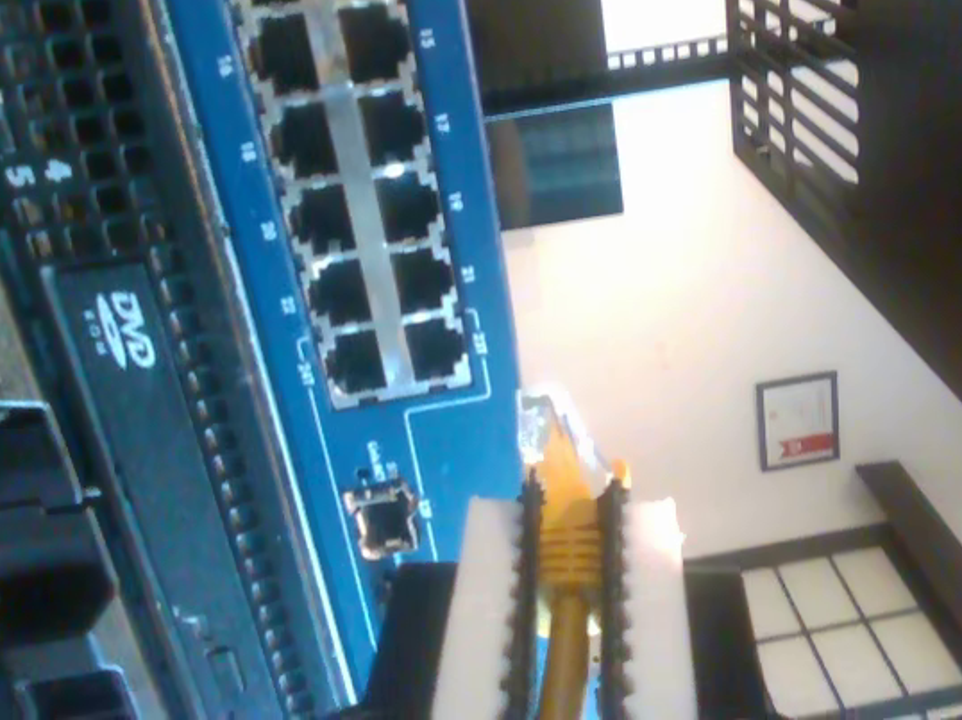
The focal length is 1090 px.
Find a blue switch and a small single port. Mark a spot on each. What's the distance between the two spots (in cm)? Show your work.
Blue switch: at (442, 399), depth ≈ 20.2 cm
Small single port: at (381, 520), depth ≈ 21.0 cm
Difference across the image ≈ 2.7 cm
Depth difference = 21.0 − 20.2 = 0.8 cm
Distance = √(difference across the image² + depth difference²) = √(2.7² + 0.8²) = 2.8 cm
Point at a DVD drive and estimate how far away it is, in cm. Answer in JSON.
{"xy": [131, 327], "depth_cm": 17.4}
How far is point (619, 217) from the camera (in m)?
3.307
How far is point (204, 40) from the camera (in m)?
0.167
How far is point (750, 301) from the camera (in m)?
3.541
